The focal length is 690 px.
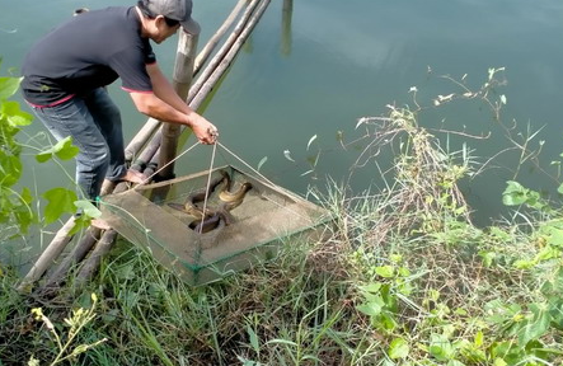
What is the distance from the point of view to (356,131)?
16.3 feet

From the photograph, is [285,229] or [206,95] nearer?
[285,229]

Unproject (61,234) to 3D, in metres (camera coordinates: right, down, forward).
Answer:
(-0.97, 0.23, 3.01)

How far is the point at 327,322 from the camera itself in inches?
90.5

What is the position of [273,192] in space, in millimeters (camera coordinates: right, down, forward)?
(-35, 43, 3168)

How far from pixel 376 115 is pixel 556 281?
333 cm

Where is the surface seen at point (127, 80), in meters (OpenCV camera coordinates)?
(-0.66, -0.44, 2.93)

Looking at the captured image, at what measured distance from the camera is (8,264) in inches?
104

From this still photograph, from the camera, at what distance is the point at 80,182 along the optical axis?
3342 millimetres

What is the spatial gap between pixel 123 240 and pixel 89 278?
29 cm

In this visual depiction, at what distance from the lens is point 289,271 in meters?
2.55

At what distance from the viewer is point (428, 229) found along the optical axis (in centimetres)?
273

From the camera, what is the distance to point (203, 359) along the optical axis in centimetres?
240

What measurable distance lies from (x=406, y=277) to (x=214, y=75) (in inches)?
105

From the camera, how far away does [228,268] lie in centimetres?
263

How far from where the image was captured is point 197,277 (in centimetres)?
257

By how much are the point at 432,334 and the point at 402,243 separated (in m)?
0.62

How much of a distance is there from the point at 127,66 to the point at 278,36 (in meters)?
3.61

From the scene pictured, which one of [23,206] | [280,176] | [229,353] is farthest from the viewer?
[280,176]

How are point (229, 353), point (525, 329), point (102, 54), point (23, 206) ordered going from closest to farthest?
point (23, 206), point (525, 329), point (229, 353), point (102, 54)

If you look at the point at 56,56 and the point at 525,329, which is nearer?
the point at 525,329

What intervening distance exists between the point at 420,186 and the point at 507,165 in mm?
2146

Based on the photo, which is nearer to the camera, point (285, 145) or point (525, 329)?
point (525, 329)
